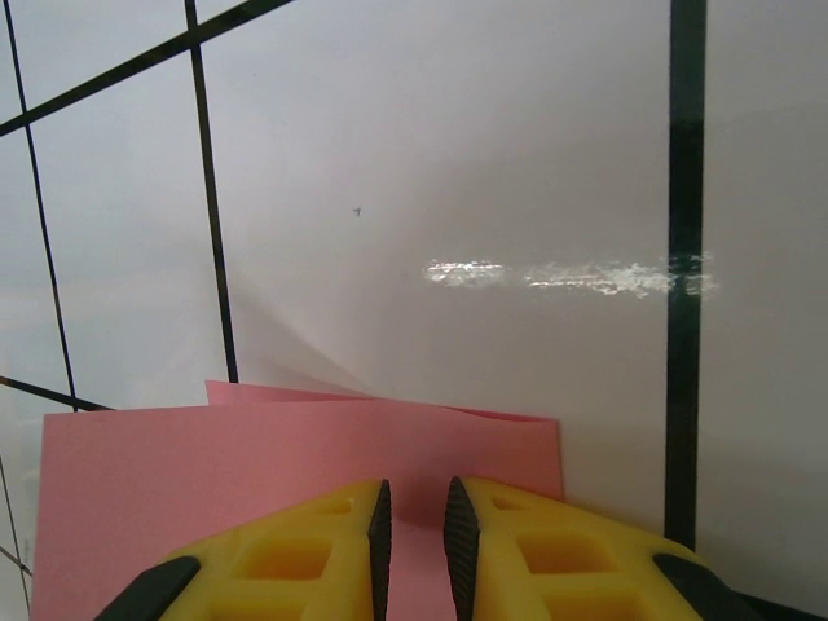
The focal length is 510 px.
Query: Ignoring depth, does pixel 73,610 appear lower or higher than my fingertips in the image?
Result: lower
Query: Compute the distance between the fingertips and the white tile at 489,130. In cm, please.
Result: 6.5 cm
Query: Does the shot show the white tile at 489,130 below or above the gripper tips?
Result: above
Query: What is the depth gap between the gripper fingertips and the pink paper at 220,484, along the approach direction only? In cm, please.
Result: 3.0 cm
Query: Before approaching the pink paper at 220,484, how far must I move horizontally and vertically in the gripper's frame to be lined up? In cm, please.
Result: 5.2 cm left / 2.5 cm down
